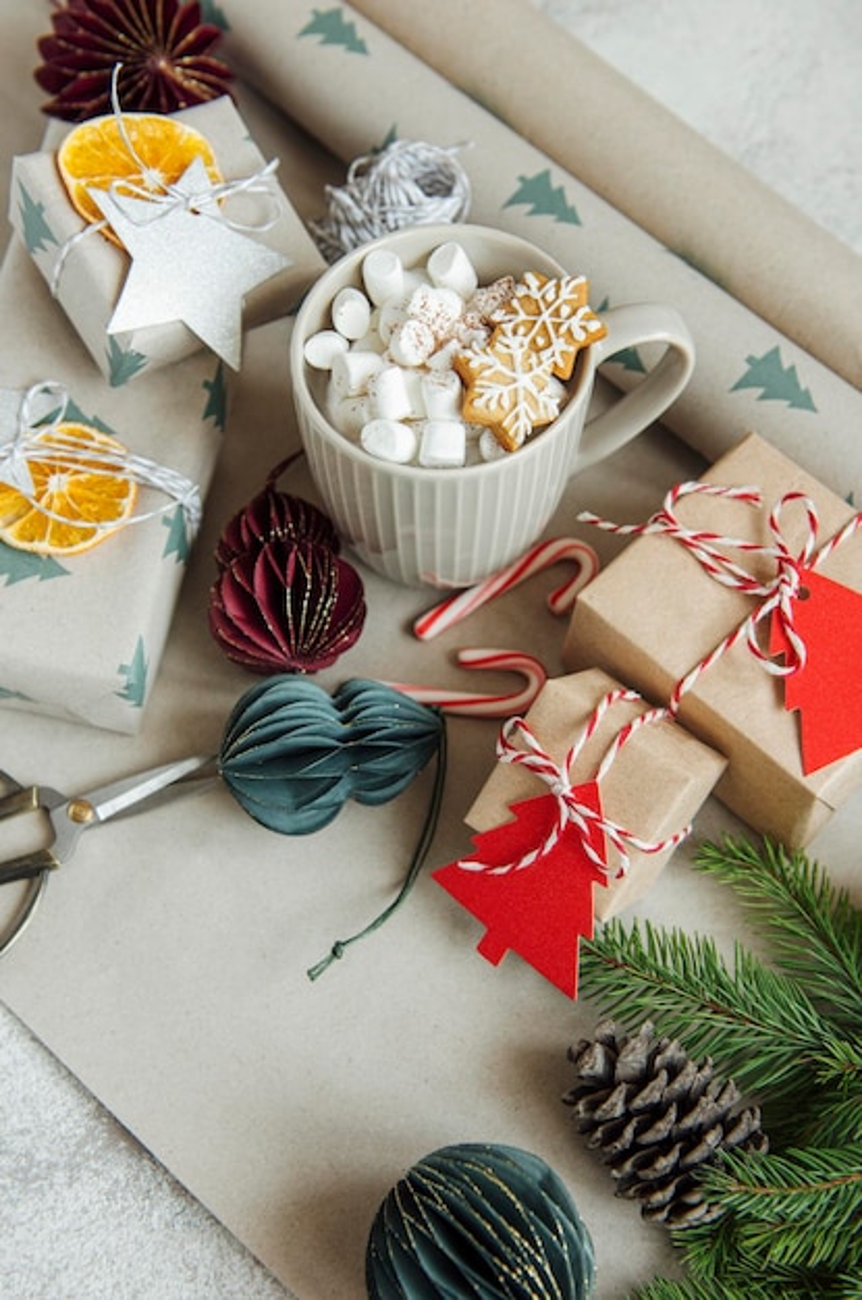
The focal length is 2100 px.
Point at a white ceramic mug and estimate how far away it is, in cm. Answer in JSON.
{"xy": [491, 491], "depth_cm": 63.8}
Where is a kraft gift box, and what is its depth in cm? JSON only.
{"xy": [109, 262], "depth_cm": 67.1}
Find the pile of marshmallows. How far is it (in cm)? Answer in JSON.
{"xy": [447, 358], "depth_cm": 63.8}
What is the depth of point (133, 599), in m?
0.67
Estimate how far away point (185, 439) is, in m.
0.69
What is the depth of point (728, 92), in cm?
83.0
